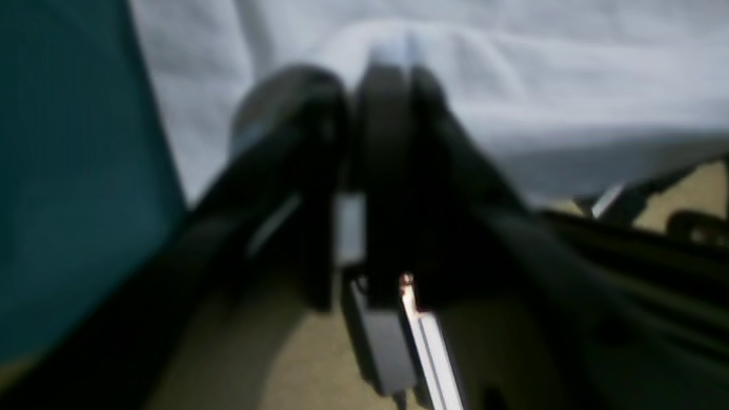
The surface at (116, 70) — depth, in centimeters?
17 cm.
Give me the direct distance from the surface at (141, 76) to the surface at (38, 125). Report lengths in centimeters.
3 cm.
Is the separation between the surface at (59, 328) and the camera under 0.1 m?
No.
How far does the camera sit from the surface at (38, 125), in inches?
7 in.
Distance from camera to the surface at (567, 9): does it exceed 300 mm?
No.
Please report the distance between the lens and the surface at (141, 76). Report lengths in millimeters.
171 mm.
